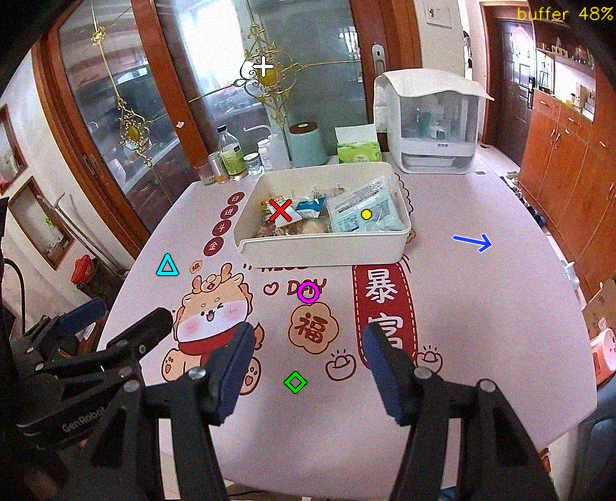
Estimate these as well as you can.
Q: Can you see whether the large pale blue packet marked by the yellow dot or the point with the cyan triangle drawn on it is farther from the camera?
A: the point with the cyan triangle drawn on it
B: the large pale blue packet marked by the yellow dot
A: A
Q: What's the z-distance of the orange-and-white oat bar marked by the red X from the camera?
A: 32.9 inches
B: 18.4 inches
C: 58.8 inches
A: B
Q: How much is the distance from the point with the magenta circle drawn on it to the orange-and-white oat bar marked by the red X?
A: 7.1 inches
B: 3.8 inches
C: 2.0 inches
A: A
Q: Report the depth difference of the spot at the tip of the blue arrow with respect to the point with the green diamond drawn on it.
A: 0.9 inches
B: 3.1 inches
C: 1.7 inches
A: B
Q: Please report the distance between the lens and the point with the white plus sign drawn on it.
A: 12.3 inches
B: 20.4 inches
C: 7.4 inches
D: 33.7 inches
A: B
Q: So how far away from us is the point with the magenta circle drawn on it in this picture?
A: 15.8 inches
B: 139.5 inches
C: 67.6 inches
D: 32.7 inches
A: A
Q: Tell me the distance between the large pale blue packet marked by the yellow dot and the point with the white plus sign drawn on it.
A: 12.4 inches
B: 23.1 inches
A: B
